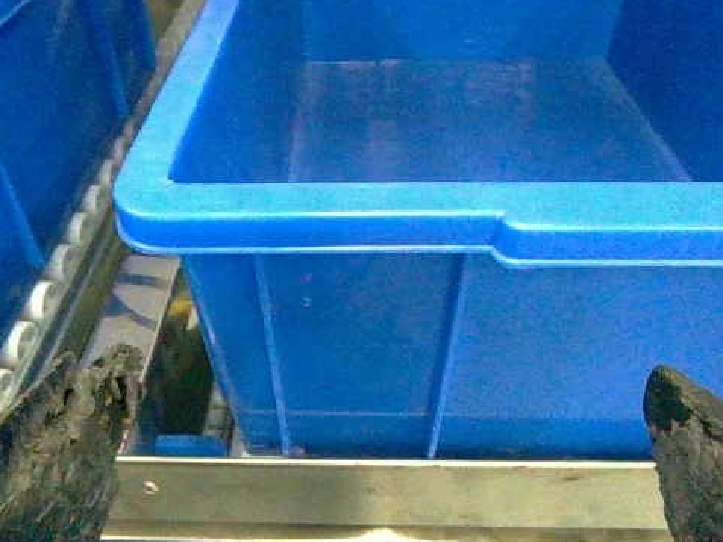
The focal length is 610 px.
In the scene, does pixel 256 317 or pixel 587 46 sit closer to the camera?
pixel 256 317

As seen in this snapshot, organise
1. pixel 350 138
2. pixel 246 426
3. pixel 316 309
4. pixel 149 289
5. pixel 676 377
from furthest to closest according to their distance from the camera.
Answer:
pixel 350 138 → pixel 149 289 → pixel 246 426 → pixel 316 309 → pixel 676 377

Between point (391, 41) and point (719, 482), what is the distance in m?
0.592

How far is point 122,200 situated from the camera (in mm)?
175

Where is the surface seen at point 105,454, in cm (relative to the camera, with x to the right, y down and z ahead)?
(-3.9, 2.8, 9.1)

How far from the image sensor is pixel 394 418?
272mm

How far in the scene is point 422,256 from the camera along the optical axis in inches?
7.55

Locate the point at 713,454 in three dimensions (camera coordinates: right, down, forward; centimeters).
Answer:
(4.7, 2.5, 8.4)

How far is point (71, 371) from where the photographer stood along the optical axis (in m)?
0.089

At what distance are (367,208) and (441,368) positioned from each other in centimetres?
9.1

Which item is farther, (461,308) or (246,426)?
(246,426)

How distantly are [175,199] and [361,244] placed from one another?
56mm

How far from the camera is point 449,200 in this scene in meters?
0.172

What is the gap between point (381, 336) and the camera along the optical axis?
22.8cm

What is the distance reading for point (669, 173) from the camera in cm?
48.5

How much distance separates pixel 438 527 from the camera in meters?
0.300

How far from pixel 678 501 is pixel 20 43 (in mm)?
397
